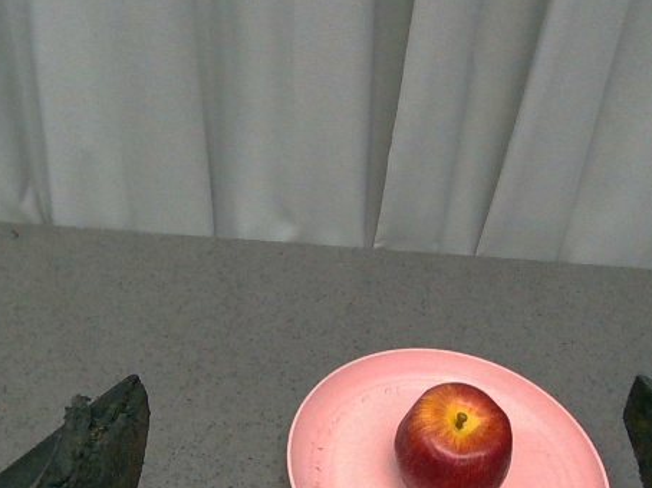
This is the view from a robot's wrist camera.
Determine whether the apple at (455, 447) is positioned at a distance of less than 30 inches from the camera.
yes

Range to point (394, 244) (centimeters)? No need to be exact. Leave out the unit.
73

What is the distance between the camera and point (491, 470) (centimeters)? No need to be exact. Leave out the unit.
35

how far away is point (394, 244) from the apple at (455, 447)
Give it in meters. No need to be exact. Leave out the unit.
0.39

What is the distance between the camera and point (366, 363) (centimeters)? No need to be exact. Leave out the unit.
48

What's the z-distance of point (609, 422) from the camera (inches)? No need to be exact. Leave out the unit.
19

